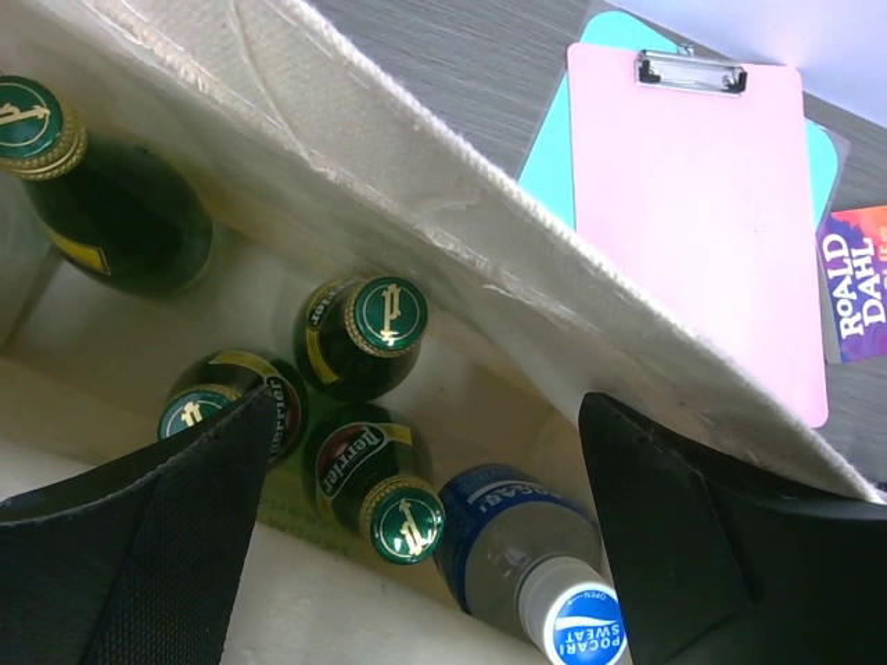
**Would a right-to-left scan of this photo reach the green bottle at column 121, row 215 before the blue-capped bottle at column 519, row 553?**
no

**If a robot told to pick up whichever of the green bottle at column 121, row 215 or the blue-capped bottle at column 519, row 553 is on the right grabbed the wrong one, which did it grab?**
the green bottle

